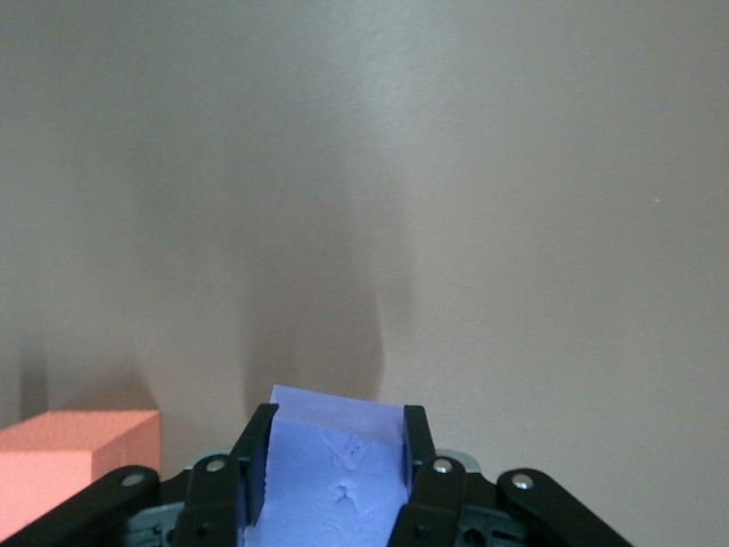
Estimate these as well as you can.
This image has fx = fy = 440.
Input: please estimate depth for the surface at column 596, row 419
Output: 9.4 inches
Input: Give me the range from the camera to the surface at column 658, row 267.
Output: 9.5 inches
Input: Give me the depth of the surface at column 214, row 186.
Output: 9.4 inches
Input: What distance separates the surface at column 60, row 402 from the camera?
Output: 9.1 inches
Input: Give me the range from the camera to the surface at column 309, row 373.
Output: 9.3 inches
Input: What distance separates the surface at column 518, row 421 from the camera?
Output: 9.3 inches
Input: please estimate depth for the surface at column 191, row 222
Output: 9.3 inches
